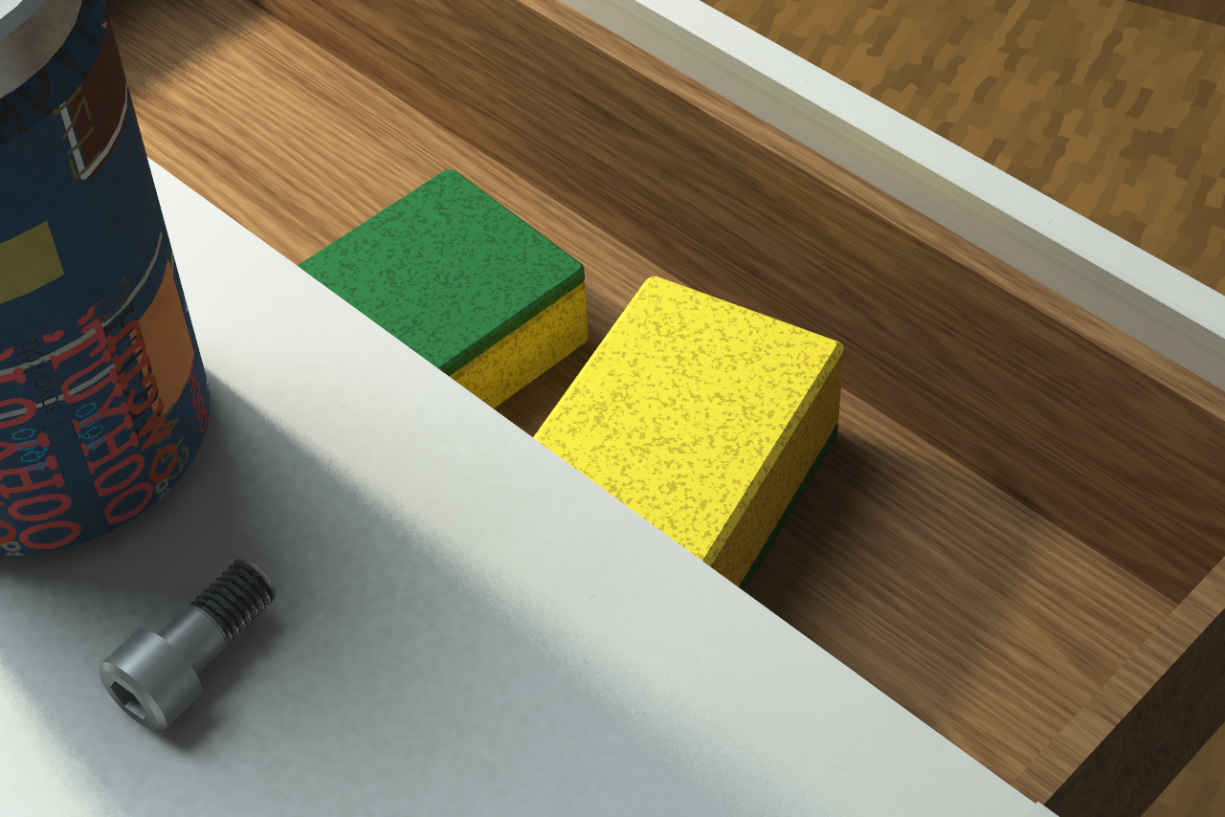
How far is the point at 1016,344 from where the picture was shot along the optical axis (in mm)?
554

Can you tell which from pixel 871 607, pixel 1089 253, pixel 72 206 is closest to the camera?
pixel 72 206

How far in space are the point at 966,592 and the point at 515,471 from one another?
0.158 m

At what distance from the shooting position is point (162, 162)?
2.289 ft

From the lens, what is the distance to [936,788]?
16.54 inches

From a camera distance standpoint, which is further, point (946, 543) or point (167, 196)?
point (946, 543)

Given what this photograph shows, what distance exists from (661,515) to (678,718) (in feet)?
0.388

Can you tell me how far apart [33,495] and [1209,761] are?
73.2 cm

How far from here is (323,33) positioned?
0.725 m

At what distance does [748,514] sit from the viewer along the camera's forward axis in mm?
552

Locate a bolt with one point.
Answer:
[184, 648]

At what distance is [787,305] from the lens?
0.620 meters

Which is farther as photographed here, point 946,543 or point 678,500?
point 946,543

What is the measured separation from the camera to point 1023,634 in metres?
0.565

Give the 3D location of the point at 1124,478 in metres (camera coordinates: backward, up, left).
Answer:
(-0.555, -0.018, -0.134)

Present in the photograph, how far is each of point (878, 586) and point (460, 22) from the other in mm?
221

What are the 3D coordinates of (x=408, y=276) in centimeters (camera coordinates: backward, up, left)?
(-61.4, 3.8, 5.9)

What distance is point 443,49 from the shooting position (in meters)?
0.674
